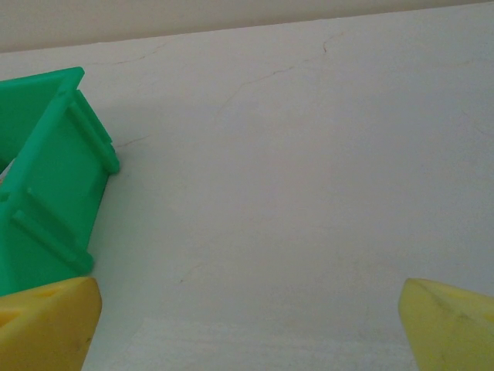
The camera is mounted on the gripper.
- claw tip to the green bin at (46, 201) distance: 13.5 centimeters
